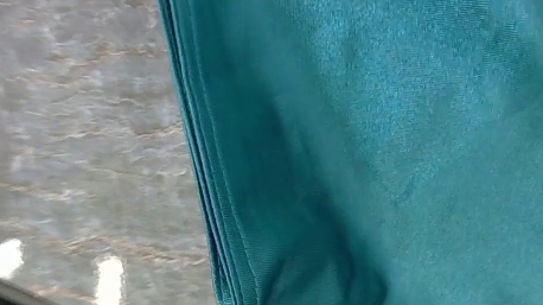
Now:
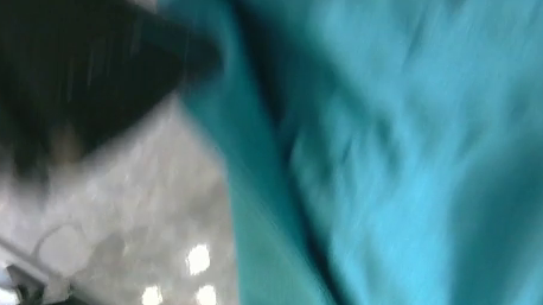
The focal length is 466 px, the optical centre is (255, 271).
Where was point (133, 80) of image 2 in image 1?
moved
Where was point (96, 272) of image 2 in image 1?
out of view
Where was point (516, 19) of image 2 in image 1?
out of view
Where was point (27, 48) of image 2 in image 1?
out of view
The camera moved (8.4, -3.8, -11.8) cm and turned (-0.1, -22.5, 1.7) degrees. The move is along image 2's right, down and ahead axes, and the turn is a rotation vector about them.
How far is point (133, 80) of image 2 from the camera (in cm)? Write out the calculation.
Match in image 1: it moved, so can't triangulate
Estimated depth ≈ 15.2 cm
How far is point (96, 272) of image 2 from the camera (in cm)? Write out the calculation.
Match in image 1: out of view, so can't triangulate
Estimated depth ≈ 44.9 cm
